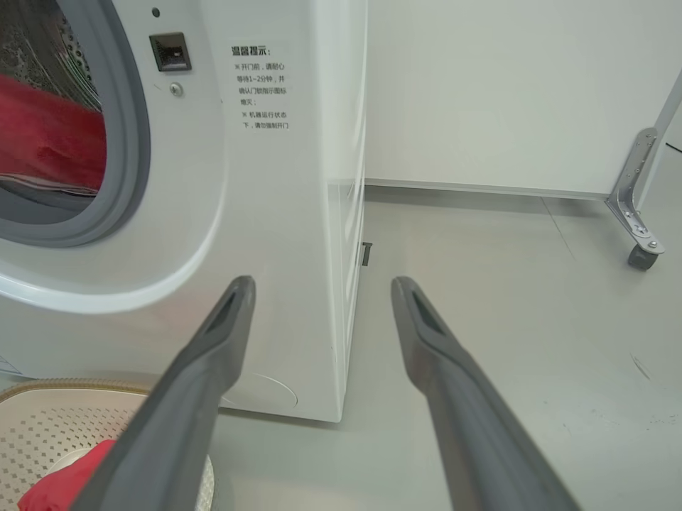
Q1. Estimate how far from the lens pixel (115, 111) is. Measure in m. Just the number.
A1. 0.216

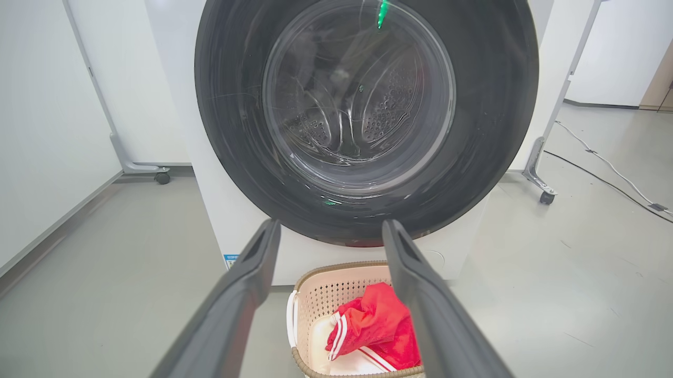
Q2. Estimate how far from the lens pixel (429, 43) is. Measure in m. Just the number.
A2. 0.366

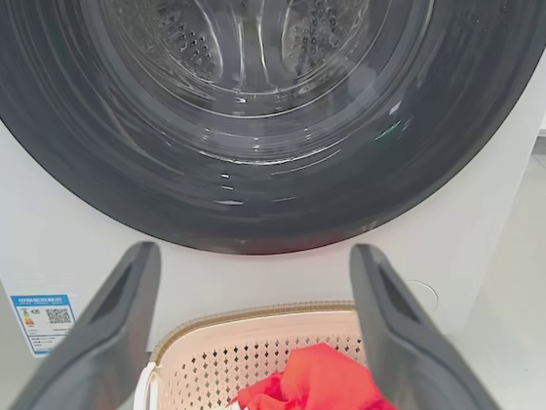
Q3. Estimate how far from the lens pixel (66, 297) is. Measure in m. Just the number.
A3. 0.541

